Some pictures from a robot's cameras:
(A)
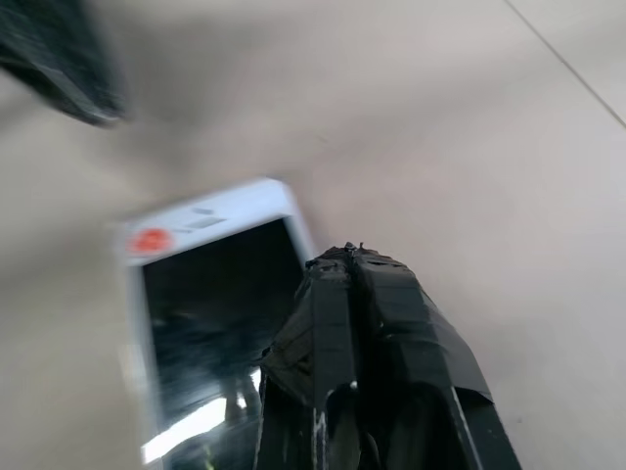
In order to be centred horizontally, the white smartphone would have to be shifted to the right.
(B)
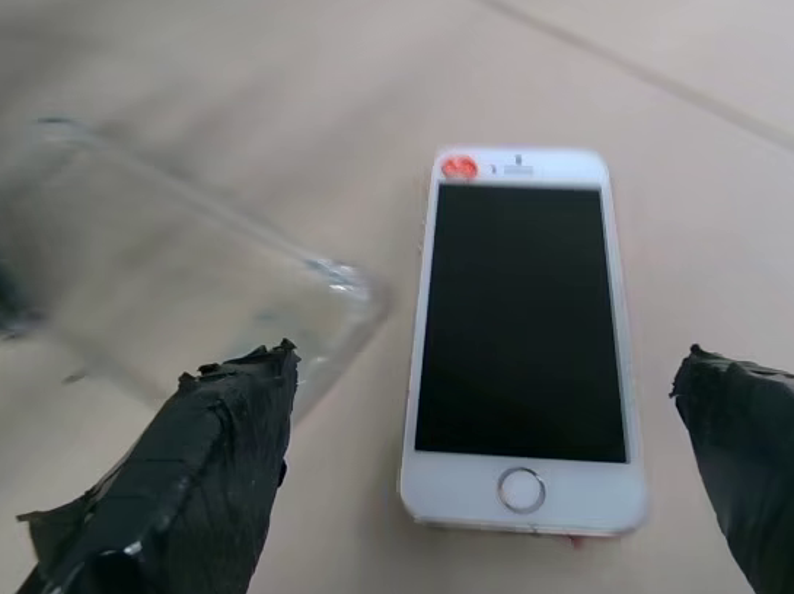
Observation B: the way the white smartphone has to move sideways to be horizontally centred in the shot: left.
